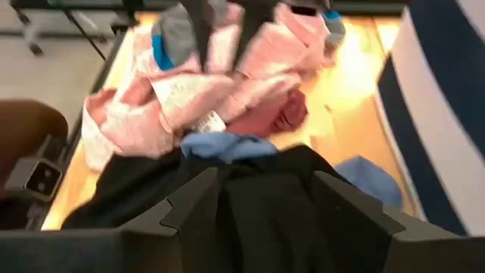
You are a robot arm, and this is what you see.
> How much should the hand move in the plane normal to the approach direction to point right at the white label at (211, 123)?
60 mm to the left and 53 mm down
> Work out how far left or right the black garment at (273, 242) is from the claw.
15 mm to the right
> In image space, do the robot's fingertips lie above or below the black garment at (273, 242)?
above
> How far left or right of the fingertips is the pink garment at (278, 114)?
43 mm to the right
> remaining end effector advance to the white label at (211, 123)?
254 mm
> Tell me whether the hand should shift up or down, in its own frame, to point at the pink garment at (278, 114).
down
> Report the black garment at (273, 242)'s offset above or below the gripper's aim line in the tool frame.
102 mm down
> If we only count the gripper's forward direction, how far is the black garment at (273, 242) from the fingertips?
71 mm
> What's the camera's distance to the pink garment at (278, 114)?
388 mm
